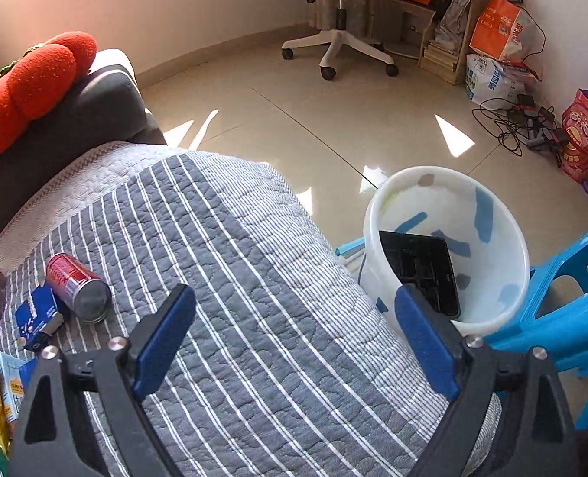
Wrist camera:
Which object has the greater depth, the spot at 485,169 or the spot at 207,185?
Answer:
the spot at 485,169
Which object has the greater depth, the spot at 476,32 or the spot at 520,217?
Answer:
the spot at 476,32
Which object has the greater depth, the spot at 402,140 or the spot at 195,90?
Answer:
the spot at 195,90
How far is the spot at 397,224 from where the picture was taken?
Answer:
0.315 m
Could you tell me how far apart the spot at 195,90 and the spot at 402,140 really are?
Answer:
0.894 m
